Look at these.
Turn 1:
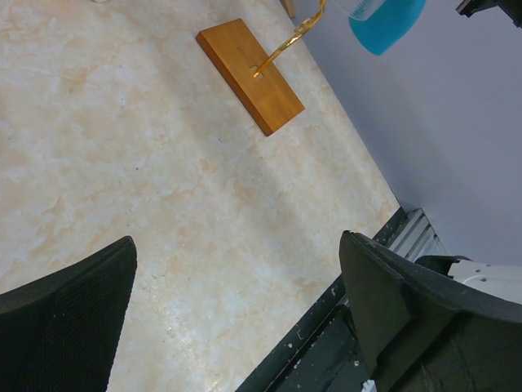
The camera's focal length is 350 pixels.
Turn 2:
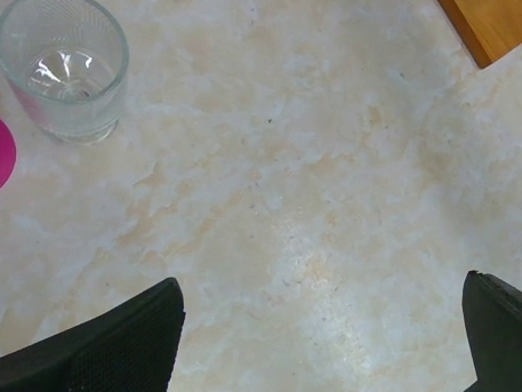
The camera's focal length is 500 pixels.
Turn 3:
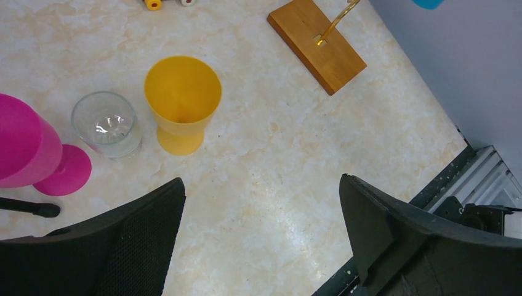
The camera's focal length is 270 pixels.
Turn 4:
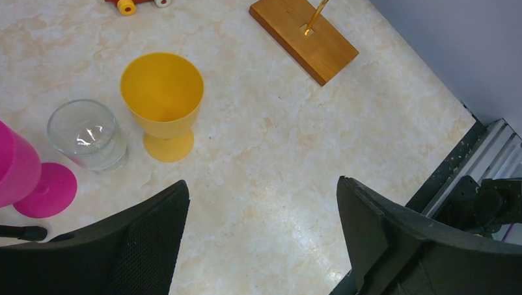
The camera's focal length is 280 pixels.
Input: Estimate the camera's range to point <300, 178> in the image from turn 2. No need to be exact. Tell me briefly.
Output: Around 442 mm.
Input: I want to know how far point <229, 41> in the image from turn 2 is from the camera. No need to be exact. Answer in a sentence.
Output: It's 449 mm away.
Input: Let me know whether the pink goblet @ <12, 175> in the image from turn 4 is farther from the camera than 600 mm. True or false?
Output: false
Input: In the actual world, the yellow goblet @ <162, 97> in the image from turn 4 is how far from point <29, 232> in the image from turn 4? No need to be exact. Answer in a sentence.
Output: I get 228 mm.
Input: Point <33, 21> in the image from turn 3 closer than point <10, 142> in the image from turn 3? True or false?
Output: false
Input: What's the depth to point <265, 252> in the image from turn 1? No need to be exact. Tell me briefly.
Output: 548 mm or so.
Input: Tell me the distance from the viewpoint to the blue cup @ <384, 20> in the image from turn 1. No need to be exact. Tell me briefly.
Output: Depth: 538 mm.
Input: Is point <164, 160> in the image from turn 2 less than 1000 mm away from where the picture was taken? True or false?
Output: true
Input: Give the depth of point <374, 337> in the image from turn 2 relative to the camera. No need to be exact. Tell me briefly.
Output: 432 mm.
